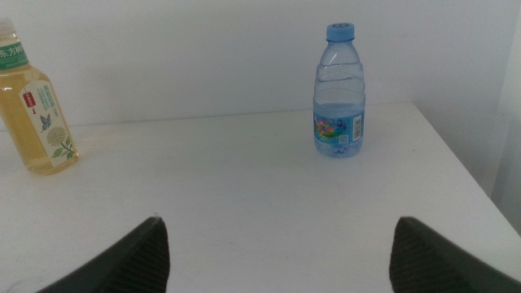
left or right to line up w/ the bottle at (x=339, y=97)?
I'm going with right.
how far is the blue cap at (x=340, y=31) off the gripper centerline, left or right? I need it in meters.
Roughly 0.086 m right for the blue cap at (x=340, y=31).
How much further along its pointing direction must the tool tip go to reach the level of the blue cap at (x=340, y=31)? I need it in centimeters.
34.9 cm ahead.
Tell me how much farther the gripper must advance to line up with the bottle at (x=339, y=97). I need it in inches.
Roughly 13.7 in.
